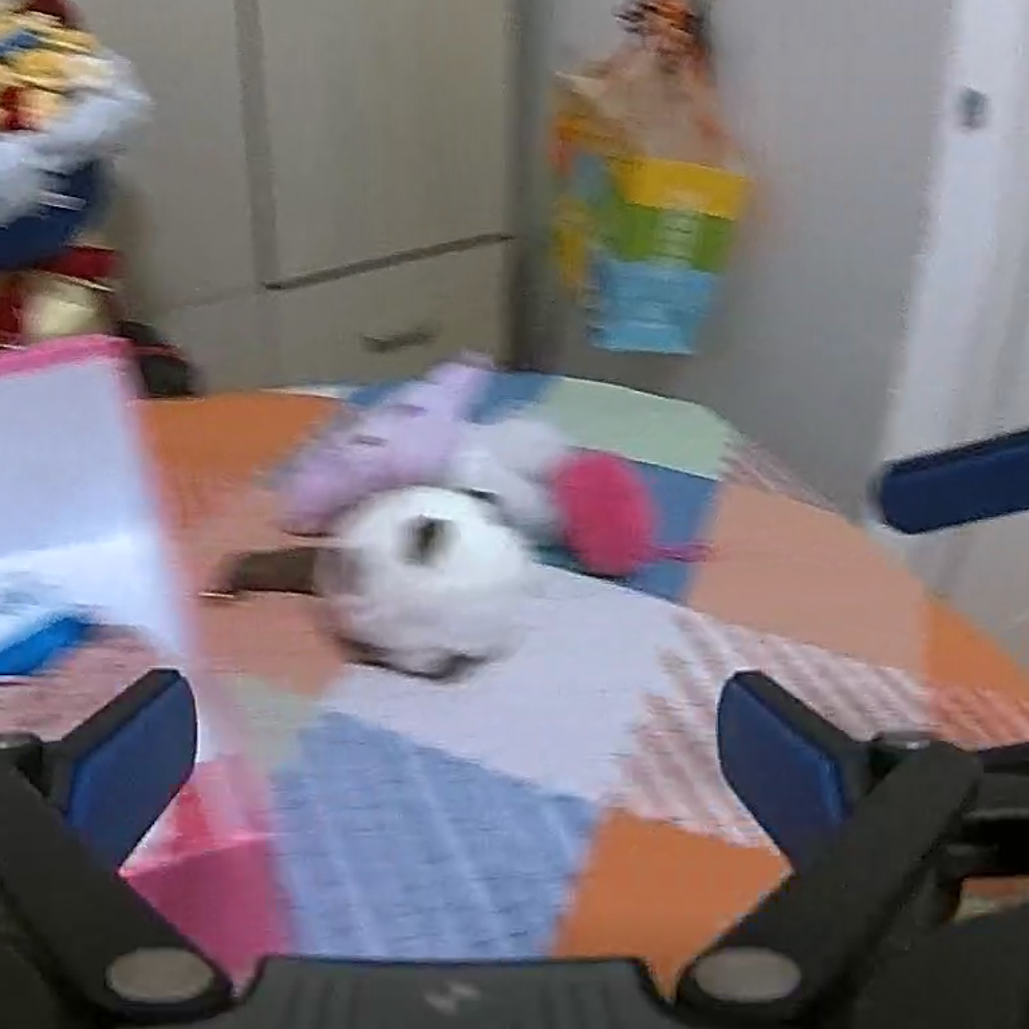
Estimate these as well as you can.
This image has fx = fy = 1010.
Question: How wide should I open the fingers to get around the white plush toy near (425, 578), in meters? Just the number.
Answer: 0.088

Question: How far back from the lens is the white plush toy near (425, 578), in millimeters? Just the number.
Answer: 388

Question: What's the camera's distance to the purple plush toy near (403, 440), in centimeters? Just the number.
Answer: 45.9

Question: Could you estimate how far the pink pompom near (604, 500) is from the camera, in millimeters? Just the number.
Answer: 466

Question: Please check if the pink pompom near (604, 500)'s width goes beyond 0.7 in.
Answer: yep

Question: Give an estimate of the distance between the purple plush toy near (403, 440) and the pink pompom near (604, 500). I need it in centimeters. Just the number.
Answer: 9.8

